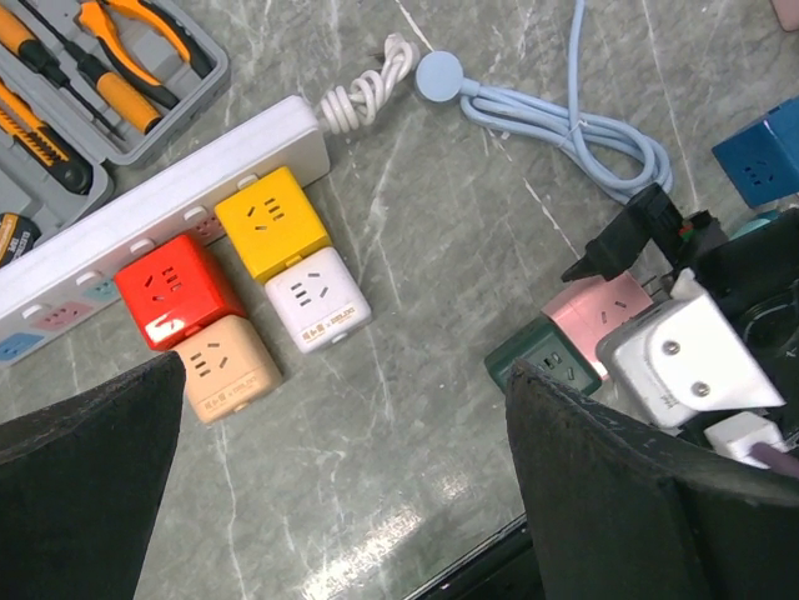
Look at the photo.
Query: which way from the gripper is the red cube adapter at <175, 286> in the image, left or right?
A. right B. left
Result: B
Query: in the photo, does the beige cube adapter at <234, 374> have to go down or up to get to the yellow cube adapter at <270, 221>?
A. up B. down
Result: A
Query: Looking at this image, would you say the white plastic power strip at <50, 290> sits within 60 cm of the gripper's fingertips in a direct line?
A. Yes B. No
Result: A
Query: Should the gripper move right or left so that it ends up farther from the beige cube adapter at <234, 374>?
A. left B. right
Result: B
